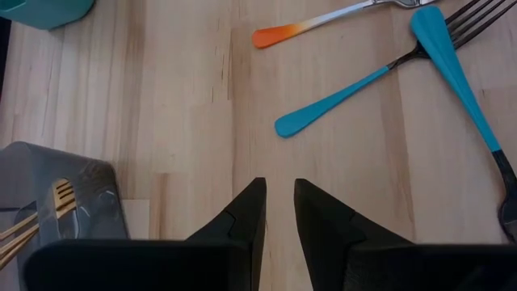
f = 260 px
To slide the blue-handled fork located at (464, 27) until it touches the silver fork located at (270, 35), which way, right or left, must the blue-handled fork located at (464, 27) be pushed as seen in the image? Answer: left
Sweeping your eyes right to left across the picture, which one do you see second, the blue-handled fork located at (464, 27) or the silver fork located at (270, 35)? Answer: the silver fork
